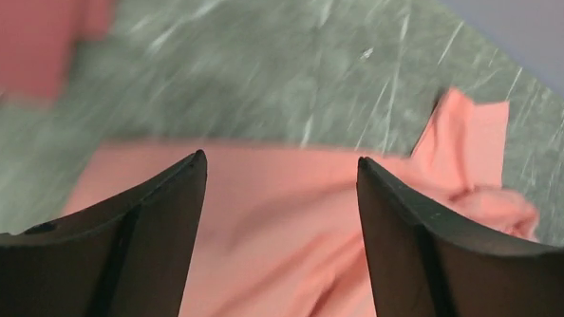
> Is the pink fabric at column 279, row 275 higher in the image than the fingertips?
no
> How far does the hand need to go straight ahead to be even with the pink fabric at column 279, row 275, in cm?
2.1 centimeters
